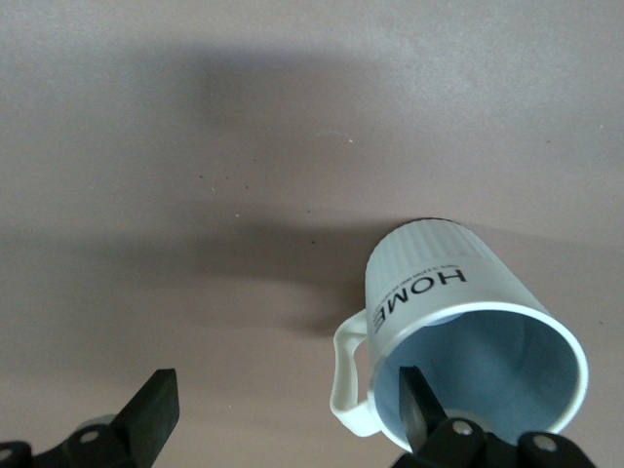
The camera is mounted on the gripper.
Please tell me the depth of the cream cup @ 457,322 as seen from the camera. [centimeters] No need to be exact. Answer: 22
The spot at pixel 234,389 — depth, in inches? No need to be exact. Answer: 11
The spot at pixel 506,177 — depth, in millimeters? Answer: 204
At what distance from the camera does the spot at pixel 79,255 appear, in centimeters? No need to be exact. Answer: 25
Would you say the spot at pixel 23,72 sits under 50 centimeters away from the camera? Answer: Yes.
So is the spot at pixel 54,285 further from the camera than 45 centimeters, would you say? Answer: No.
